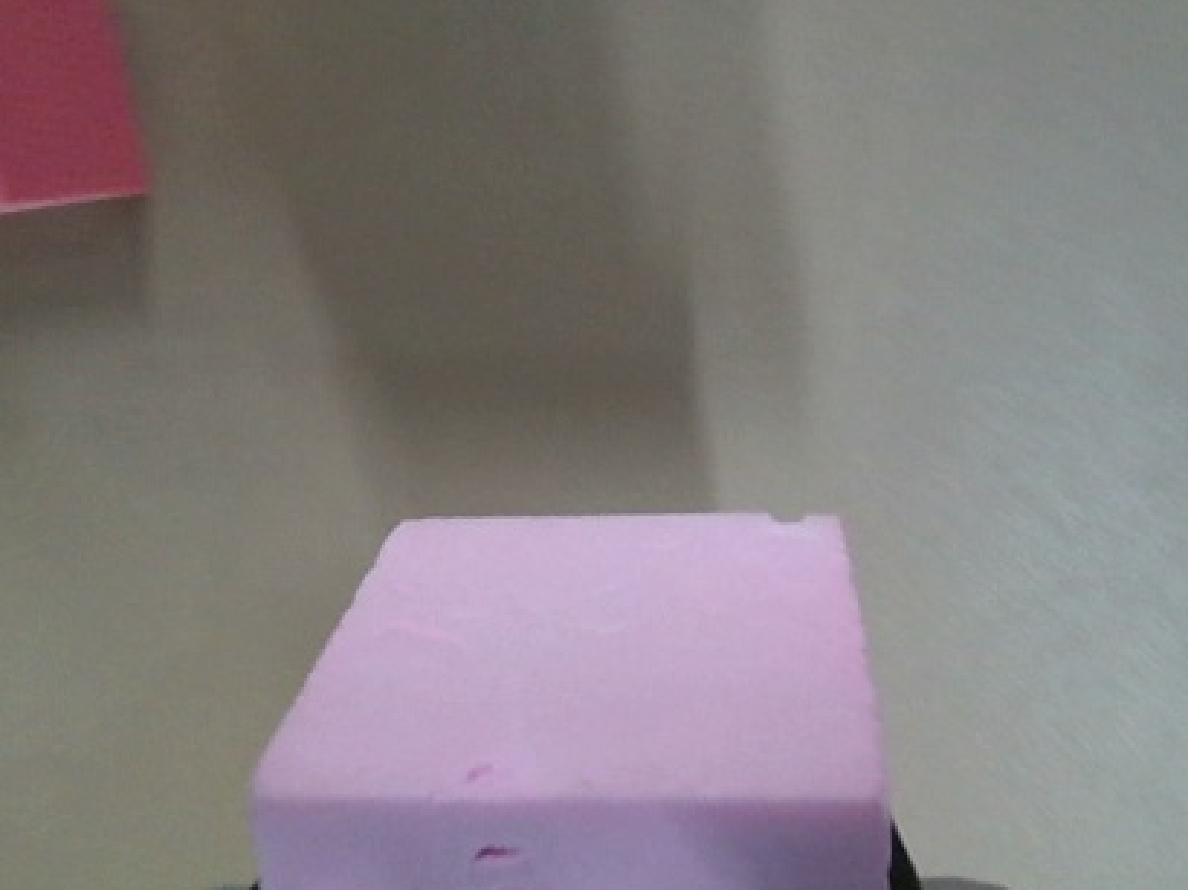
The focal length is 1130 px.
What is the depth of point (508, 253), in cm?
24.2
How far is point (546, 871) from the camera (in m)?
0.11
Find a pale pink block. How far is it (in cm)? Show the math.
Position in the image: (569, 804)
Opposite edges: (253, 804), (885, 804)
Size in pixels = 885 - 253 = 632 px
Real size ≈ 6.1 cm
Distance = focal length × real size / size in pixels = 1130 × 6.1 / 632 = 10.9 cm
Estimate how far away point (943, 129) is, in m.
0.23
